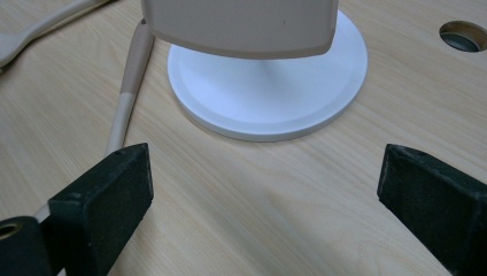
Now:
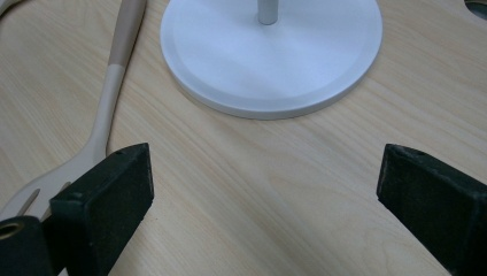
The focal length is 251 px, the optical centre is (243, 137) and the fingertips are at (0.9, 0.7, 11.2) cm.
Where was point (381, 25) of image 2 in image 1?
[367, 55]
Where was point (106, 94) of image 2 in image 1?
[118, 120]
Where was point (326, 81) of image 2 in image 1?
[318, 106]
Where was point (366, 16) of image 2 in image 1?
[353, 48]
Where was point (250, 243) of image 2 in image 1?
[252, 256]
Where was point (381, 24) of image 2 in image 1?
[367, 54]
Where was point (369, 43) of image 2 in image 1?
[355, 71]
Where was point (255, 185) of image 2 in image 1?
[256, 203]
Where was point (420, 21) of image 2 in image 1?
[402, 51]
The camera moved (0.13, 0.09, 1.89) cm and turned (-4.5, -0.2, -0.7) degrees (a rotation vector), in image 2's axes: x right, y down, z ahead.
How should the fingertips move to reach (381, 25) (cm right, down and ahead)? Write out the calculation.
Match in image 1: (367, 55)
Lens distortion: small
Without the rotation = (367, 55) rotated by (4.5, 0.2, 0.7) degrees = (373, 34)
Shift in y = 34 − 25 = 9 px, too small to triangulate
Depth by eye ≈ 22.7 cm
Right of the camera ≈ 12.7 cm
Down from the camera ≈ -10.2 cm
Offset = (right, down, depth) − fingertips = (12.7, -10.2, 22.7) − (0.9, 0.7, 11.2) = (11.8, -10.9, 11.5) cm
Would closing now pinch that exact spot? no
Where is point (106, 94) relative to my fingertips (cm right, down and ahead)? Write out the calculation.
Match in image 1: (118, 120)
Lens distortion: small
Without the rotation = (118, 120) rotated by (4.5, 0.2, 0.7) degrees = (118, 99)
Shift in x = 118 − 106 = 12 px
Pixels from centre = 118 − 243 = -125 px
Depth = (focal length × move right − pixels from centre × move ahead) / shift = (251 × 0.13 − (-125) × 1.89) / 12 = (32.63 − (-236.25)) / 12 = 268.88 / 12 = 22.4 cm
Right of the camera = (x − centre x) × depth / focal length = (106 − 243) × 22.4 / 251 = -12.2 cm
Down from the camera = (y − centre y) × depth / focal length = (94 − 137) × 22.4 / 251 = -3.8 cm
Offset = (right, down, depth) − fingertips = (-12.2, -3.8, 22.4) − (0.9, 0.7, 11.2) = (-13.1, -4.5, 11.2) cm
Would closing now pinch that exact spot? no
